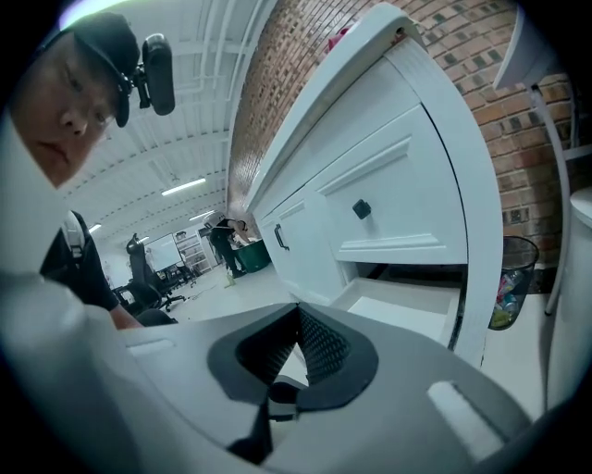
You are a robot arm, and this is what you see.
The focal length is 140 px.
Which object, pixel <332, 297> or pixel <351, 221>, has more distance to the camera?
pixel <332, 297>
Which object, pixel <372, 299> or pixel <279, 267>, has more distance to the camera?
pixel <279, 267>
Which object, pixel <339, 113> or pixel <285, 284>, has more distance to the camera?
pixel <285, 284>
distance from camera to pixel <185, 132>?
about 72 in
